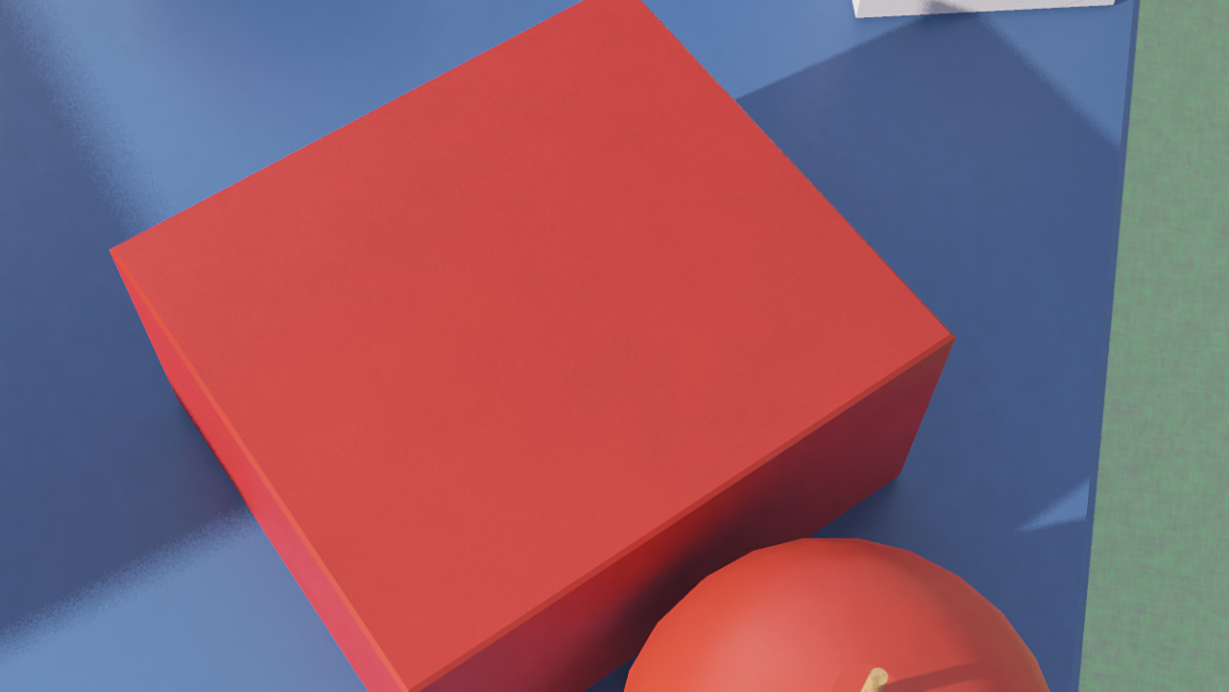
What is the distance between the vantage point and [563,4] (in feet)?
1.26

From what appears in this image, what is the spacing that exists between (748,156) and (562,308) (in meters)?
0.05

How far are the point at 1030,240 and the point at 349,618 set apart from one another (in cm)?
17.8

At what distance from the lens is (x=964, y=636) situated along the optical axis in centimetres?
24.3

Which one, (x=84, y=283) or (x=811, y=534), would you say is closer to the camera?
(x=811, y=534)

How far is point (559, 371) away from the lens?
0.27m

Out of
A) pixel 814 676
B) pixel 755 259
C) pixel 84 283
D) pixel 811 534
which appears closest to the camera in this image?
pixel 814 676

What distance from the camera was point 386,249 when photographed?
0.922 feet

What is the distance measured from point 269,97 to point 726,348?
14.8 centimetres

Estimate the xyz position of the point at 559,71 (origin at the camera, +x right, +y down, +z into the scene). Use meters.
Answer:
(-0.010, -0.051, 0.301)

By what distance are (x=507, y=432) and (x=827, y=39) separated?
0.523 feet

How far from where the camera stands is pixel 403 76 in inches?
14.64

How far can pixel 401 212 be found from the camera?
28.5 centimetres

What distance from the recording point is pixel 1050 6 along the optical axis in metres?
0.39

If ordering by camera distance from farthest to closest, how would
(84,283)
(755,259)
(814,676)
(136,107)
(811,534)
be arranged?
1. (136,107)
2. (84,283)
3. (811,534)
4. (755,259)
5. (814,676)

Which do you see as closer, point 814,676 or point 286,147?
point 814,676

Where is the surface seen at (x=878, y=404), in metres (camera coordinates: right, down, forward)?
(0.045, 0.010, 0.277)

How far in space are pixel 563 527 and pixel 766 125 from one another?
5.62 inches

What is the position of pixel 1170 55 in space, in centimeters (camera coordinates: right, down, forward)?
(51.2, -26.7, 148.8)

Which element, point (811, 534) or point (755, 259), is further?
point (811, 534)

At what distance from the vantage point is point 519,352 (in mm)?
272

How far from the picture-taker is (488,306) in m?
0.28
